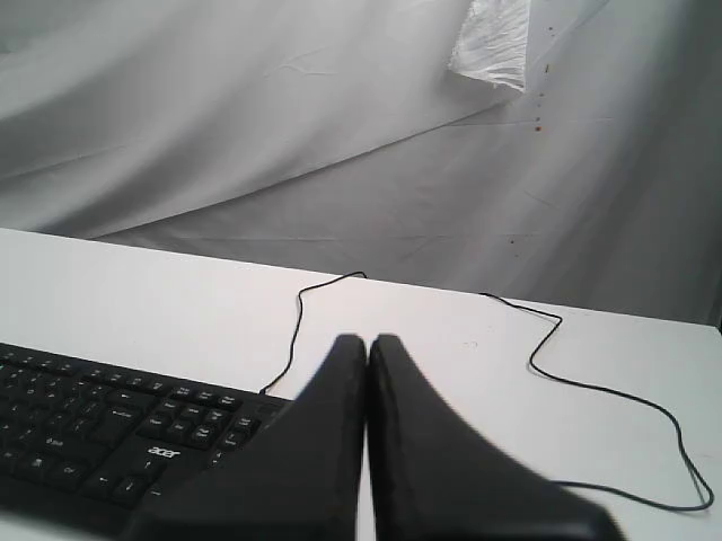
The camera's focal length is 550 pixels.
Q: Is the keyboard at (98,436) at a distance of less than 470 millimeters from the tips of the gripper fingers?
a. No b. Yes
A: b. Yes
